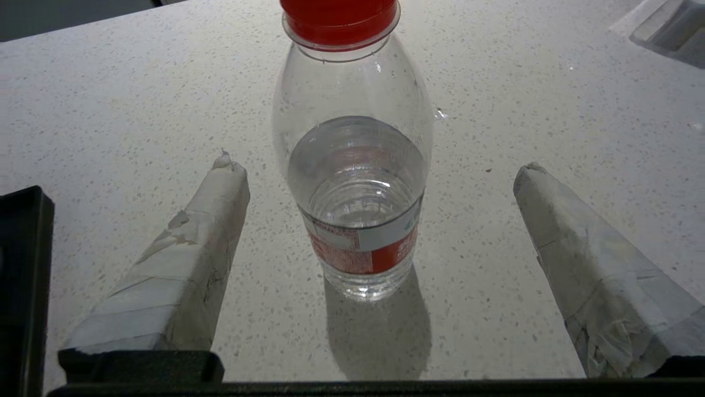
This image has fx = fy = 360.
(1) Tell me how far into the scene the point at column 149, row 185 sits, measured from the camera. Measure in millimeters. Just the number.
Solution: 304
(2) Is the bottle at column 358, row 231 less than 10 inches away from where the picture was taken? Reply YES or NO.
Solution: YES
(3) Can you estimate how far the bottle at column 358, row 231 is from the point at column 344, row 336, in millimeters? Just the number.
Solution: 115
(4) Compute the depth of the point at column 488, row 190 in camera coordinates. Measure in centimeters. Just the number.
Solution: 28.4
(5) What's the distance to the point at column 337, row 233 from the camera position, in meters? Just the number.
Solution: 0.150
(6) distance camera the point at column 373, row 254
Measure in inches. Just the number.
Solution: 6.6
